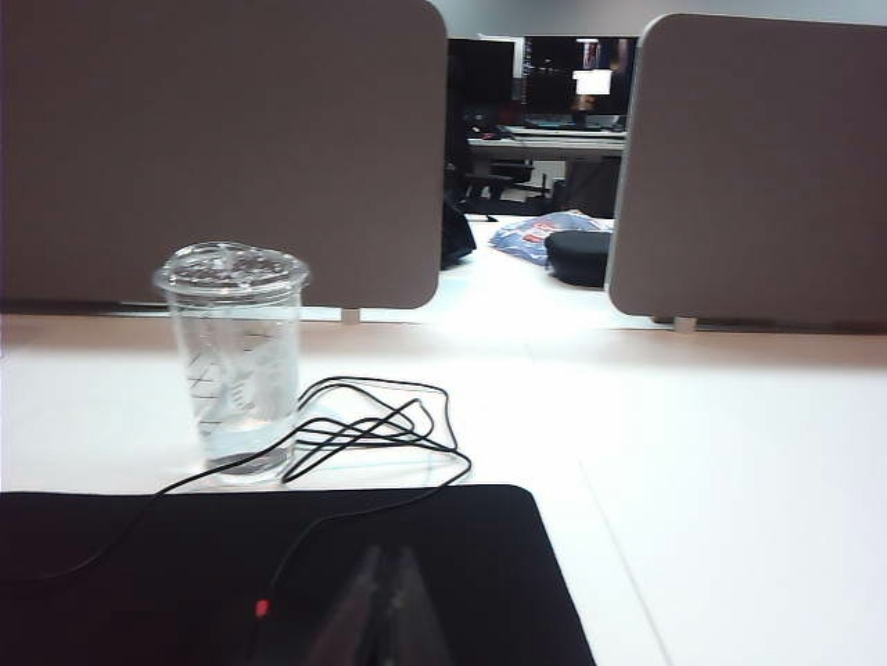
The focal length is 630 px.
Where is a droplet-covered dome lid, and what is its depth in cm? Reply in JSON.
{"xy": [216, 267], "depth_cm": 40.1}
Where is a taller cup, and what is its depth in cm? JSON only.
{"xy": [232, 294], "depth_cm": 37.8}
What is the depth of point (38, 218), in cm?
65.6
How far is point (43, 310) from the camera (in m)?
0.719
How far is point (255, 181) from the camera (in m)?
0.659
